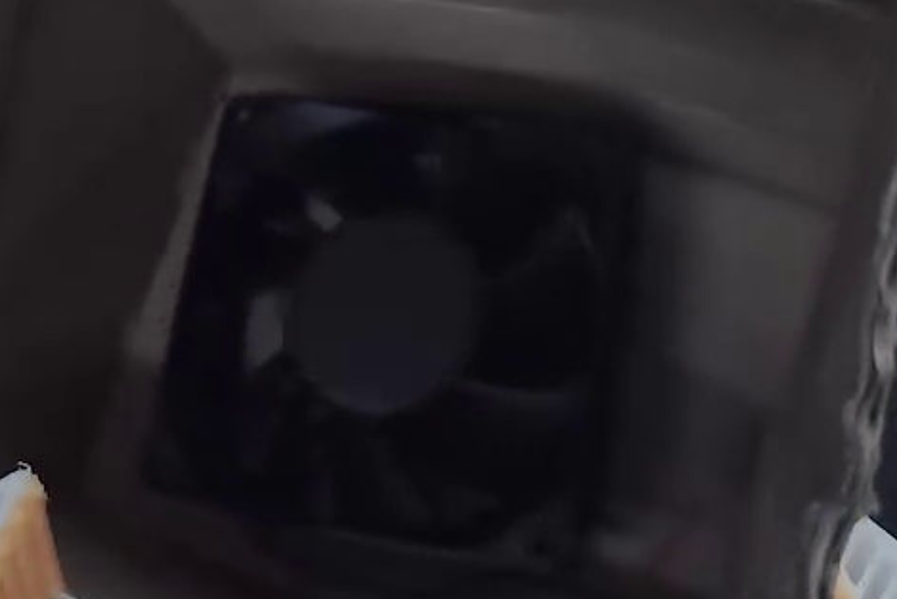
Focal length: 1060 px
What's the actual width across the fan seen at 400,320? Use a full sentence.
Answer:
The true width of the fan seen at 400,320 is 9.6 centimeters.
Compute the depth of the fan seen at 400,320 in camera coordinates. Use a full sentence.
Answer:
Seen from the camera, the fan seen at 400,320 lies at a depth of 21.5 centimeters.
